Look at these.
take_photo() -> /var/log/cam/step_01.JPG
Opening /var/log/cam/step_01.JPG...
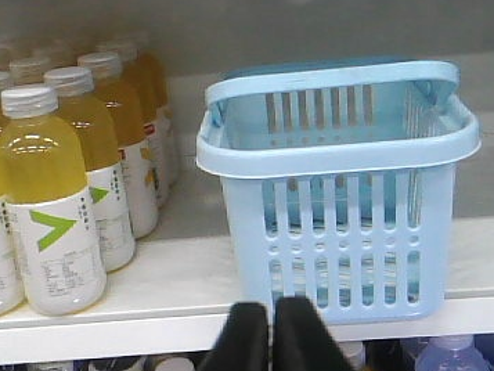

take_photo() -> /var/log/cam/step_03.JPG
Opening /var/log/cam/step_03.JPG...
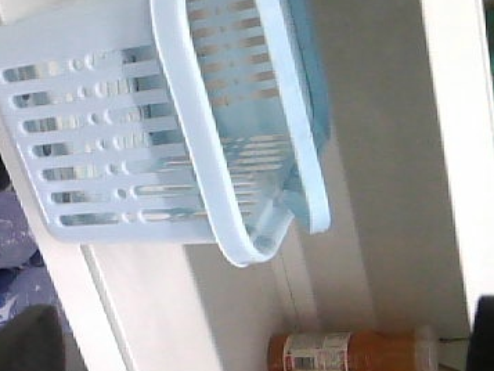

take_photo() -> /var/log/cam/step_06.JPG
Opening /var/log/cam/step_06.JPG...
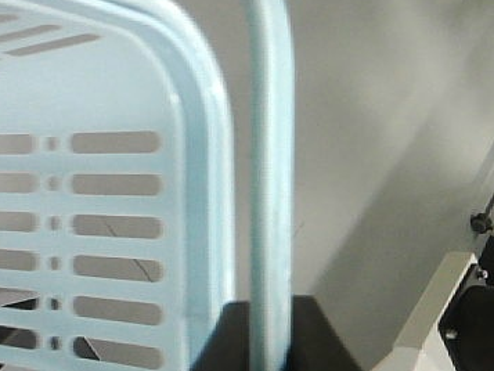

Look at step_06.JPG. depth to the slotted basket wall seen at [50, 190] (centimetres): 28.9
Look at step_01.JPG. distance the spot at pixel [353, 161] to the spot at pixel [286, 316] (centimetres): 34.2
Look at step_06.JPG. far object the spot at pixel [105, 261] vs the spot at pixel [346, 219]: spot at pixel [346, 219]
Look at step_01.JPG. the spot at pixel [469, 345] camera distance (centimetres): 66.1
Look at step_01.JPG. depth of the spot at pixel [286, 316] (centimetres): 10.9
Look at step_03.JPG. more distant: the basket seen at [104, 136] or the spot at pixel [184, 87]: basket seen at [104, 136]
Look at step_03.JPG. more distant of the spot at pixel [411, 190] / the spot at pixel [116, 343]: spot at pixel [411, 190]
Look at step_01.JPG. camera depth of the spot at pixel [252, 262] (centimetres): 49.8
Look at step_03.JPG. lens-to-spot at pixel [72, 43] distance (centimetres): 39.2
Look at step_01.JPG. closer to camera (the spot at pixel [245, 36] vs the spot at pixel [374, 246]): spot at pixel [374, 246]
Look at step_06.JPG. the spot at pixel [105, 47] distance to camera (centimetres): 24.4
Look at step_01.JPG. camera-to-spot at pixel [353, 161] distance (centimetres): 44.4
